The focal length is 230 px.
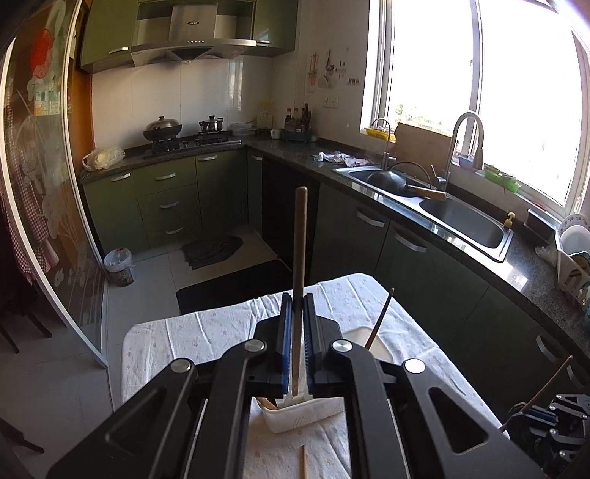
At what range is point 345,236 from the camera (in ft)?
3.23

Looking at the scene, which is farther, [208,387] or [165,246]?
[165,246]

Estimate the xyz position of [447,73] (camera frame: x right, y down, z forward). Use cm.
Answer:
(84.8, -93.7, 84.4)

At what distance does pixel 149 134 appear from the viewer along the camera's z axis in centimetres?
136.0

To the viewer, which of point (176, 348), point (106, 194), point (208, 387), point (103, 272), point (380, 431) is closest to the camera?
point (380, 431)

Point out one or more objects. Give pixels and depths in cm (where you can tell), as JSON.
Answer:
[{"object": "holder", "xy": [309, 412]}, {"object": "bright window", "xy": [488, 79]}, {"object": "steel sink", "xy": [442, 211], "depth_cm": 90.0}]

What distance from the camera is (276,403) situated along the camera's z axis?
0.17 metres

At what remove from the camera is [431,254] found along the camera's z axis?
635 millimetres

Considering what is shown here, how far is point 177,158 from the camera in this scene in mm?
1406

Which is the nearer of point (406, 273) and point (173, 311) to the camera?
point (406, 273)

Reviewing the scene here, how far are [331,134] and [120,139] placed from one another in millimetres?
1782

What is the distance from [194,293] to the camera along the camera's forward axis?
54.91 inches

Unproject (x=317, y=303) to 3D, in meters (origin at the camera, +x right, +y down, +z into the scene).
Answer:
(0.047, 0.136, 0.483)

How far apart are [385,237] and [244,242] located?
4.433ft

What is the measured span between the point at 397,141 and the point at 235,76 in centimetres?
161.0

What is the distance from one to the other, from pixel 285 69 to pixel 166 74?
107.5 cm

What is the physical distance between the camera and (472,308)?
0.53 meters

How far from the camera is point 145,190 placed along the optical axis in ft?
4.50
